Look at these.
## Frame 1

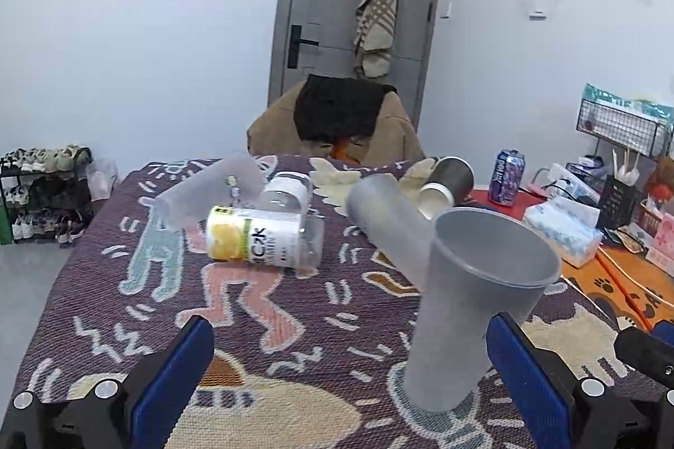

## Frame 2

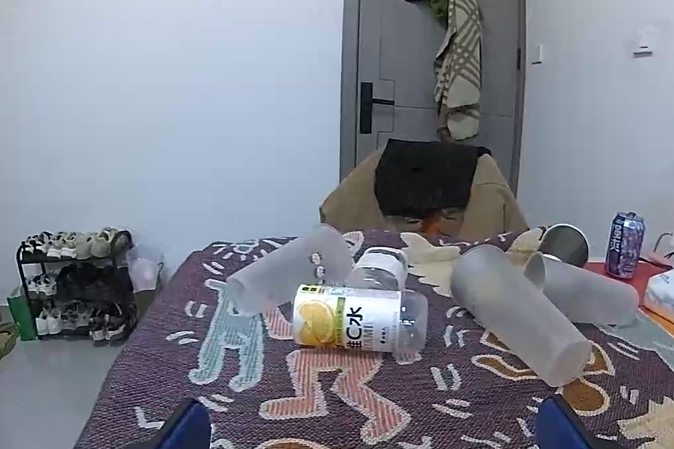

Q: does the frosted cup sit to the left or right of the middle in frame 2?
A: right
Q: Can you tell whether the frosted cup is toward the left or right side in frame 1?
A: right
